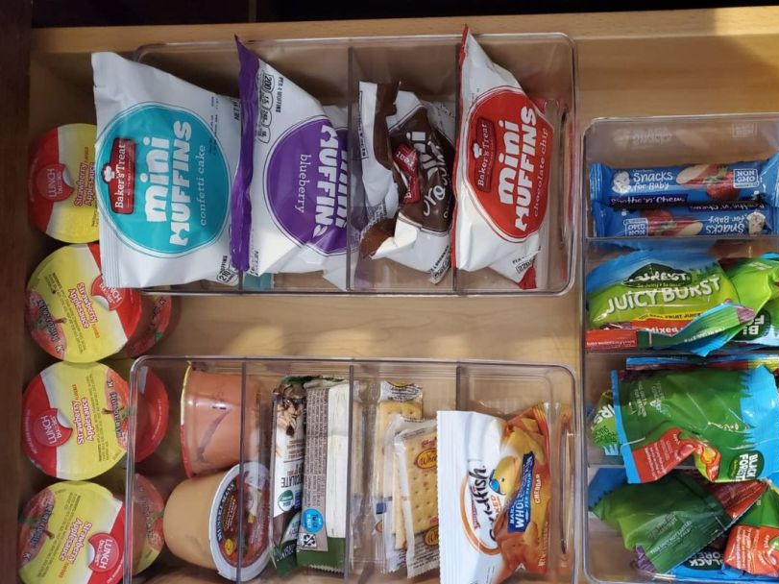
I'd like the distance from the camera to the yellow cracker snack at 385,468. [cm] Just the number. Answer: 62.2
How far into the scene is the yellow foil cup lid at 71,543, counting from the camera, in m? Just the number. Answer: 0.632
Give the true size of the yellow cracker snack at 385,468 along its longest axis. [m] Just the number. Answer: 0.125
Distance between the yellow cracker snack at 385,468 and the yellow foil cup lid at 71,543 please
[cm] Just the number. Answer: 21.9
